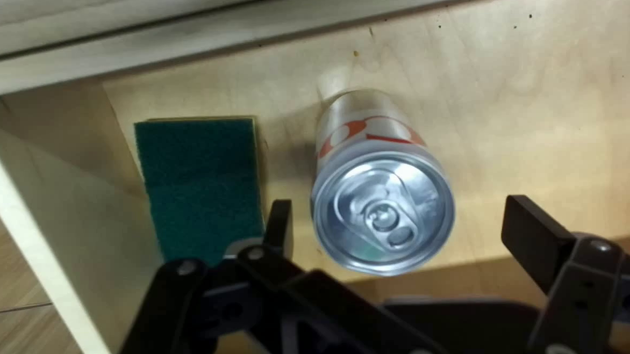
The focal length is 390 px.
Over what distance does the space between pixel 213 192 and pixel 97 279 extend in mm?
81

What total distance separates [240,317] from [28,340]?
31.1 cm

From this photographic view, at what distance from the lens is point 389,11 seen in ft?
0.425

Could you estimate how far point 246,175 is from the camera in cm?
25.5

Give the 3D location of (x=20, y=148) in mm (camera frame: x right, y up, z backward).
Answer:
(-133, 13, -180)

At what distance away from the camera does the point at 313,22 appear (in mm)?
131

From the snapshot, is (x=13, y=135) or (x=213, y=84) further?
(x=213, y=84)

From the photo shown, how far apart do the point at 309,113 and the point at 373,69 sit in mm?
48

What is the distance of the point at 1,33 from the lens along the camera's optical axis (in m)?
0.131

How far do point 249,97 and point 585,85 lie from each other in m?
0.205

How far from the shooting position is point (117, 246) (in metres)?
0.238

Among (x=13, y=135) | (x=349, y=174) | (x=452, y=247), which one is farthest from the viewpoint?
(x=452, y=247)

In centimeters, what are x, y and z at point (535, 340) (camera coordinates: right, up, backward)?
(4.2, -3.1, -7.4)

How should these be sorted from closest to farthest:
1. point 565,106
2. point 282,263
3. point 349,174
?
point 282,263
point 349,174
point 565,106

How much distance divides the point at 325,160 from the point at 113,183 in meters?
0.149

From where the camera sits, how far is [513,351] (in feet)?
0.269

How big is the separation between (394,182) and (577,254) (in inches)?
2.43

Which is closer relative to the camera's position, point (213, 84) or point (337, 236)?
point (337, 236)

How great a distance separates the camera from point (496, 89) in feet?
0.783

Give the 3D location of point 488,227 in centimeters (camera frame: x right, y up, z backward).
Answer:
(12.2, -3.6, -27.7)

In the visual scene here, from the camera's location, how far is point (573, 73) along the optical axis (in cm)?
23.3

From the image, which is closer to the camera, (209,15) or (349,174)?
(209,15)

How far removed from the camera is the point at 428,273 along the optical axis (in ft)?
0.963
